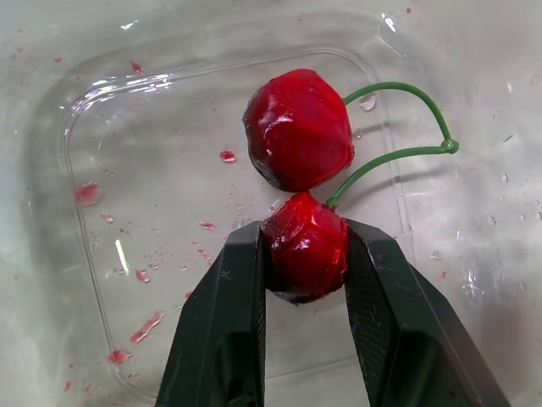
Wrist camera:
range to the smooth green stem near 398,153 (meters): 0.110
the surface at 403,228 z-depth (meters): 0.112
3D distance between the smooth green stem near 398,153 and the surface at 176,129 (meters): 0.073
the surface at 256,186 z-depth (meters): 0.110
